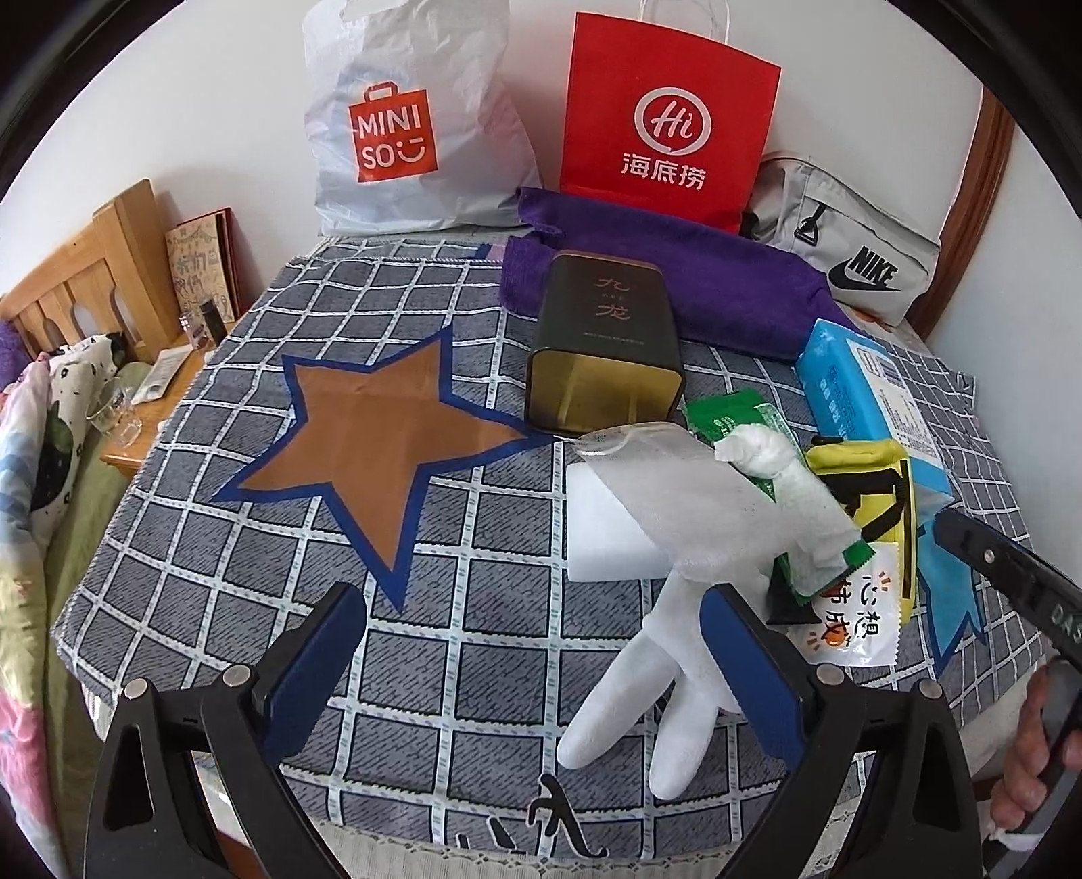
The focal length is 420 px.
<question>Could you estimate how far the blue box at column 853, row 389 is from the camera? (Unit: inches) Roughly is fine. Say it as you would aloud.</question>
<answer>Nine inches.</answer>
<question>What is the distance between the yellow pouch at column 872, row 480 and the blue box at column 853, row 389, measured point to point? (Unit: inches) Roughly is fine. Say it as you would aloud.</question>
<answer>Three inches.</answer>
